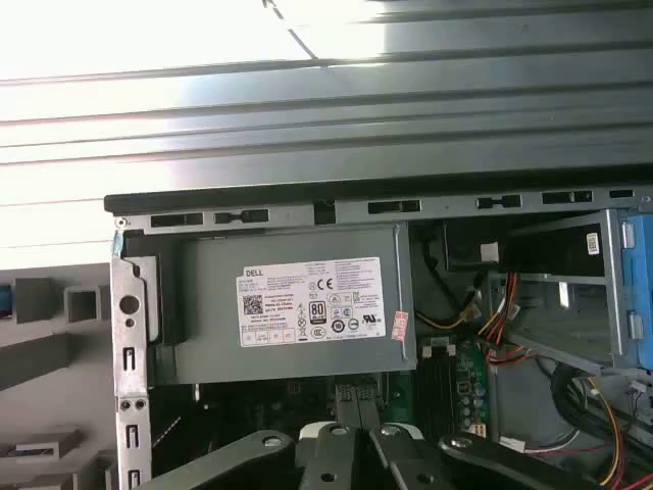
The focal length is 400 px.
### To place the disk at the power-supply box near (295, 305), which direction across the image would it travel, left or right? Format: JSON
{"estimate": "left"}

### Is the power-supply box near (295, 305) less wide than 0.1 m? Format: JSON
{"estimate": true}

